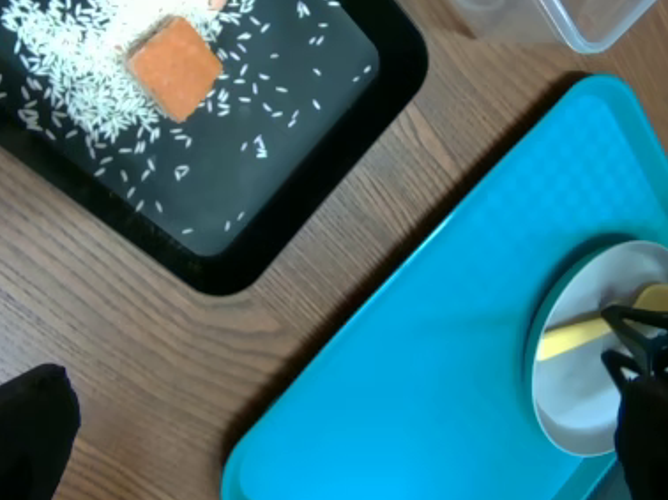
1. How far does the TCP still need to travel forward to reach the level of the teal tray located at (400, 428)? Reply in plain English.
227 millimeters ahead.
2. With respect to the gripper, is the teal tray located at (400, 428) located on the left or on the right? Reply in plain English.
It's right for the teal tray located at (400, 428).
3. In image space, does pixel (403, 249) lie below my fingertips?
No.
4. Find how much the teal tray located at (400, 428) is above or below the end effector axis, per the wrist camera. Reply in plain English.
Go 264 millimeters down.
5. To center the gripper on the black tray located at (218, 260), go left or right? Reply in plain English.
Left for the black tray located at (218, 260).
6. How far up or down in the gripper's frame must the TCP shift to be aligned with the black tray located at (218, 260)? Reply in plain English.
You'd move 110 millimeters down.
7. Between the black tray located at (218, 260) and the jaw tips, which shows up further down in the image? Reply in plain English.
The jaw tips are further down in the image.
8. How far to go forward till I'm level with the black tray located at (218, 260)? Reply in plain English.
Estimated 212 millimeters.
